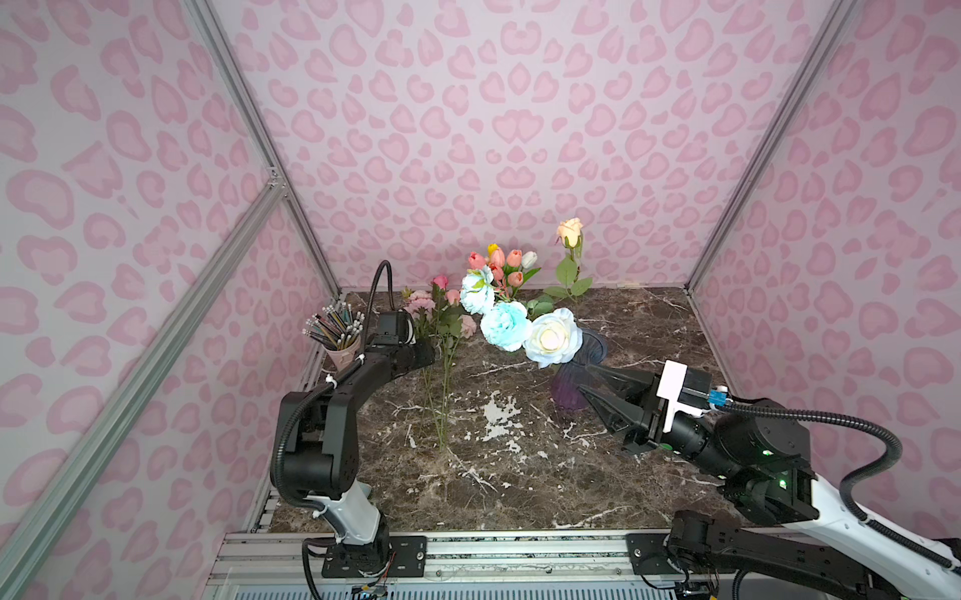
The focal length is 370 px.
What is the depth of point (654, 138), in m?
0.914
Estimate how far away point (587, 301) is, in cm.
120.1
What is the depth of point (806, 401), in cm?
84.4
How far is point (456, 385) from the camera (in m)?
1.008
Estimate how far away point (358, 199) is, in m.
1.027
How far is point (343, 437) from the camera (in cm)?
47.8
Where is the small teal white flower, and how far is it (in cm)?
(477, 291), 52.3 cm
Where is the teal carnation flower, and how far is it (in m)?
(506, 323), 0.554 m
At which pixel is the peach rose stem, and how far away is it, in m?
(569, 231), 0.739 m
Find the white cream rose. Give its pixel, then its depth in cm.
(552, 339), 55.3 cm
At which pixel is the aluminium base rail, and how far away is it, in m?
(417, 565), 0.743 m
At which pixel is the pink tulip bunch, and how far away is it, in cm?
(511, 272), 83.4 cm
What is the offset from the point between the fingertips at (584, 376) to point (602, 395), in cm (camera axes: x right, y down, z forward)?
1.6, 1.8, -2.4
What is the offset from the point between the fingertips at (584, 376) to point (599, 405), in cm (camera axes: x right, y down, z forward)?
1.9, 3.6, -0.2
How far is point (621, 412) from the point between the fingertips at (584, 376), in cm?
6.2
